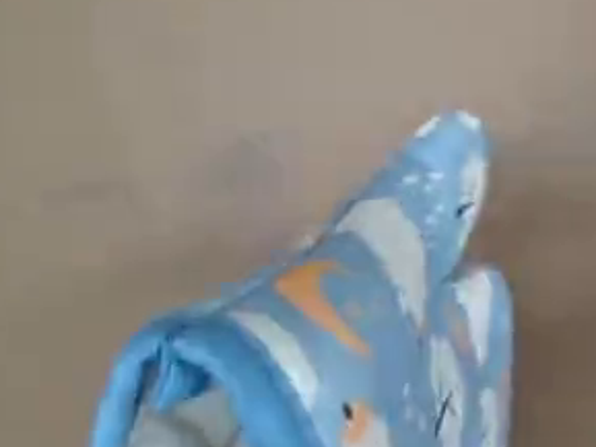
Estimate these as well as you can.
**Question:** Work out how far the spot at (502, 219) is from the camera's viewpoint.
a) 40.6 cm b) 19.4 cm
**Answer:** a)

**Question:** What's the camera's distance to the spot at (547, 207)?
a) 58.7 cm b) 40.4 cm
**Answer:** b)

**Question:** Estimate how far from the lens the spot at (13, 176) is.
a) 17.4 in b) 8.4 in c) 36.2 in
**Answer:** a)

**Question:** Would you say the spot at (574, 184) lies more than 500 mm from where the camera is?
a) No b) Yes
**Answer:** a)

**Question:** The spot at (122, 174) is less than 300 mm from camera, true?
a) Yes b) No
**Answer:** b)

